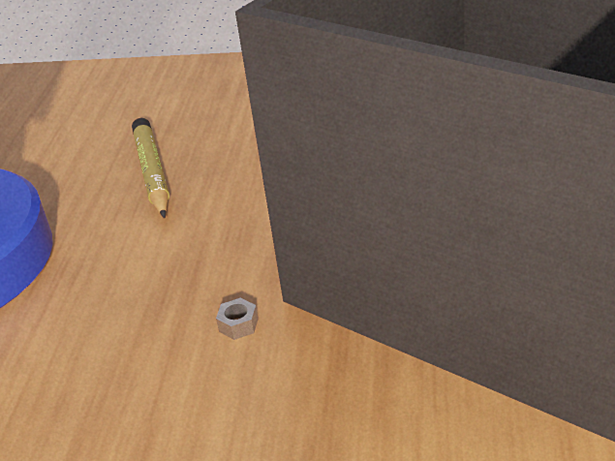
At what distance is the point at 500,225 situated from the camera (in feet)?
1.190

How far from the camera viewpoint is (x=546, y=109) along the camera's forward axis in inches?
12.54

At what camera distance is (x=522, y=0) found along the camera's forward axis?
0.517 m

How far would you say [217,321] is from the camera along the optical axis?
47.1 cm

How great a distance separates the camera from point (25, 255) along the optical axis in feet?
1.685

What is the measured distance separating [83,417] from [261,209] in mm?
181

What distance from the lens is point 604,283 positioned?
346mm

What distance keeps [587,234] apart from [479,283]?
0.063 meters

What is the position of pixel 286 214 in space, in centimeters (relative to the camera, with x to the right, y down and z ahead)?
(-1.1, -0.8, 44.6)

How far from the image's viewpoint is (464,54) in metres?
0.334

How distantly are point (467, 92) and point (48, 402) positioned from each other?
0.261m

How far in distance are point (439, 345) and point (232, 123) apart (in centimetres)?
28.6

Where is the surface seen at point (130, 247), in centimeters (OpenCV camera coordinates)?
(-10.8, 1.0, 54.6)

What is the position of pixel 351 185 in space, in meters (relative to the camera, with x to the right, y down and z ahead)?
(0.020, -0.021, 0.405)

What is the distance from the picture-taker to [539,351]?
389mm

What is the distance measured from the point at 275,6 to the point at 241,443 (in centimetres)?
20.0

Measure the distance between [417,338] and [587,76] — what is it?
0.199 metres

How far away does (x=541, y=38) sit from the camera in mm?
523
